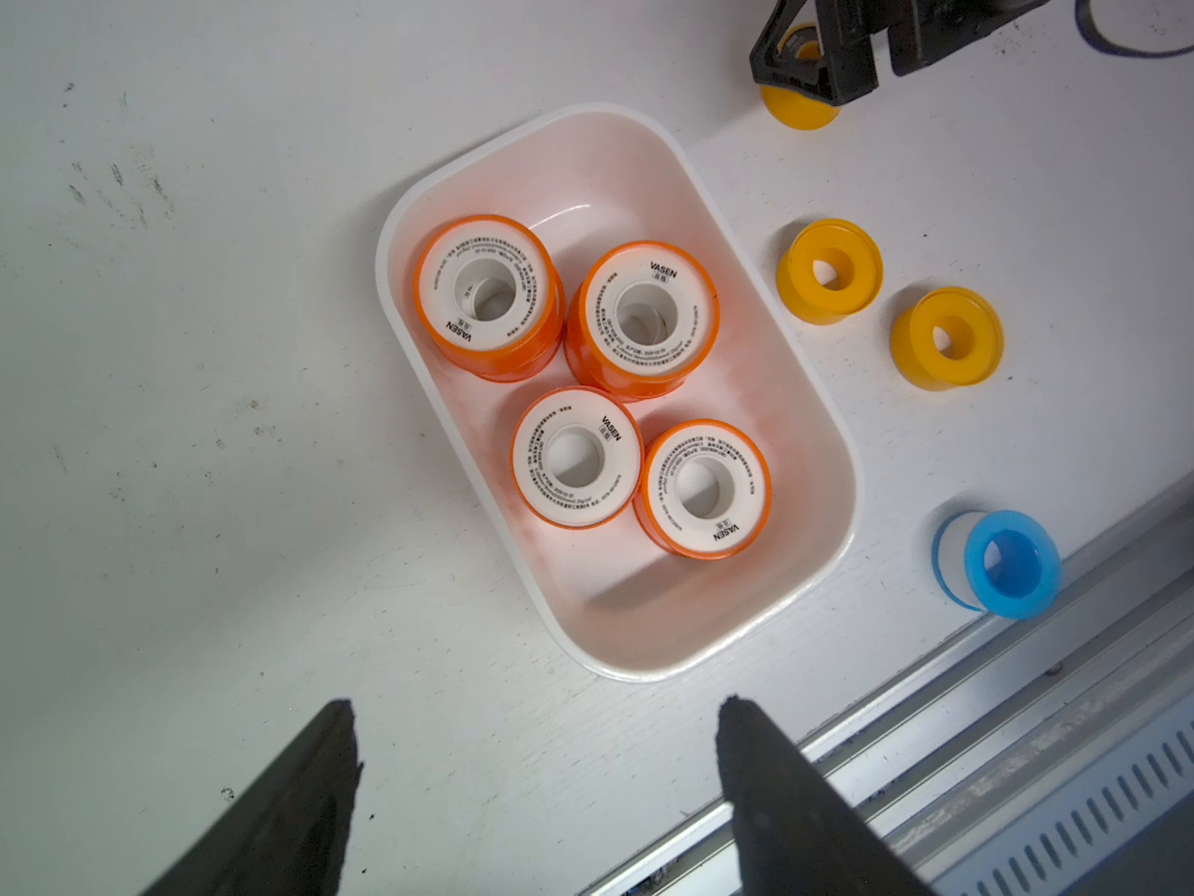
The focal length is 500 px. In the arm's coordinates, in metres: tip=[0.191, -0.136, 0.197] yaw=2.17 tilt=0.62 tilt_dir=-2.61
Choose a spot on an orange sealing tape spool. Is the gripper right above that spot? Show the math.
Orange sealing tape spool: at (485, 275)
Where the gripper would land: (543, 612)
Gap right in the picture ~ -0.029 m
Gap up in the picture ~ 0.154 m
Picture right, in the arm's axes = (cos(yaw), sin(yaw)) = (cos(2.17), sin(2.17)) = (-0.564, 0.826)
Picture up, in the arm's axes = (-sin(yaw), cos(yaw)) = (-0.826, -0.564)
Move = gap right * picture right + gap up * picture up = -0.029 * (-0.564, 0.826) + 0.154 * (-0.826, -0.564) = (-0.111, -0.111) m
Goal = tip + move = (0.191, -0.136) + (-0.111, -0.111) = (0.080, -0.247) m
Length of the move = sqrt((-0.111)**2 + (-0.111)**2) = 0.157 m
Lined up (within 0.02 m)? 0.157 >= 0.02, so no
